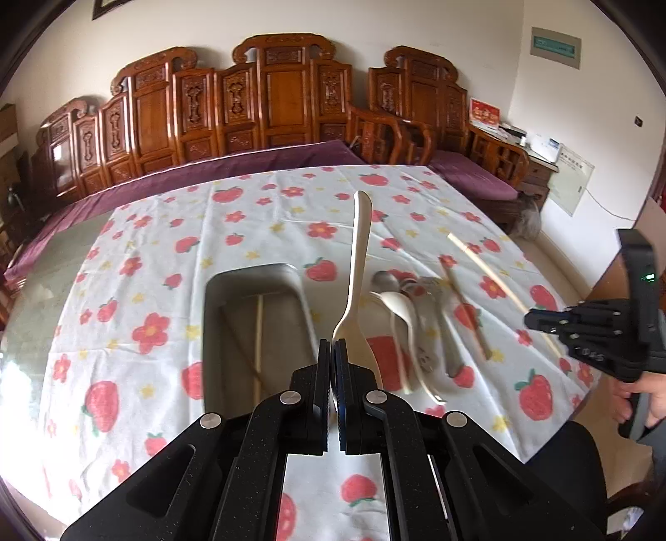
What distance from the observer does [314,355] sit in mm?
296

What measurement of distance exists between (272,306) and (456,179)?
0.965 meters

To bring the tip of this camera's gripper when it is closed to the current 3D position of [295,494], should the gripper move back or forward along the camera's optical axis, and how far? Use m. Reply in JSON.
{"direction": "forward", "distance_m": 0.054}

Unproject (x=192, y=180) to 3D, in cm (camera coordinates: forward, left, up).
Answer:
(86.6, 56.7, 41.5)

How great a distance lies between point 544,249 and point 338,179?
171.0 centimetres

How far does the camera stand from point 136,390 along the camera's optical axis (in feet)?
0.765

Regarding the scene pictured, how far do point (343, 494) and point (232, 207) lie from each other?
0.550 metres

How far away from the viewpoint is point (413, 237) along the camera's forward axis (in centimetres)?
47.0

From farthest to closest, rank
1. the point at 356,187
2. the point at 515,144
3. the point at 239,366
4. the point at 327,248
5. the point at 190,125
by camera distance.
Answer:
the point at 515,144
the point at 190,125
the point at 356,187
the point at 327,248
the point at 239,366

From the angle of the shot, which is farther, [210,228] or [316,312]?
[210,228]

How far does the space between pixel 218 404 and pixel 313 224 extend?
0.356 metres

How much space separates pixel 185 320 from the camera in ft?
1.030

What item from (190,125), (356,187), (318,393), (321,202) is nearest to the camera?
(318,393)

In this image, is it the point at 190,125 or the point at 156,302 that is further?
the point at 190,125

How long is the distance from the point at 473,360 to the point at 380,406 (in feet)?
0.952

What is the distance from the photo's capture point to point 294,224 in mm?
475

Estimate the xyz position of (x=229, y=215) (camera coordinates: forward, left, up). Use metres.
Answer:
(0.493, 0.215, 0.141)

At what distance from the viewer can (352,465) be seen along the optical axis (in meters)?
0.209

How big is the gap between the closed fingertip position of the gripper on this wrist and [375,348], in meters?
0.189

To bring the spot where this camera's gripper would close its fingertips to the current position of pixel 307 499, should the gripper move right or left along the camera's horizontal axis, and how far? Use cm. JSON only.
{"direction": "left", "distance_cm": 2.4}

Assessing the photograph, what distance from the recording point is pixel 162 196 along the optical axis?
0.566 metres

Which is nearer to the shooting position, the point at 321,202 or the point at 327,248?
the point at 327,248

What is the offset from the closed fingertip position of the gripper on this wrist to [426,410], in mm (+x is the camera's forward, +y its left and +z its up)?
(121, -107, -110)

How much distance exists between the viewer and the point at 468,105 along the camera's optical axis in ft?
3.976

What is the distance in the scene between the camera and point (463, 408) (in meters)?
0.251

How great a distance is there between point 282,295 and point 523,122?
214.7 cm

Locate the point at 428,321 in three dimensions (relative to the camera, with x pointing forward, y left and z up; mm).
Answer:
(338, -135, -53)
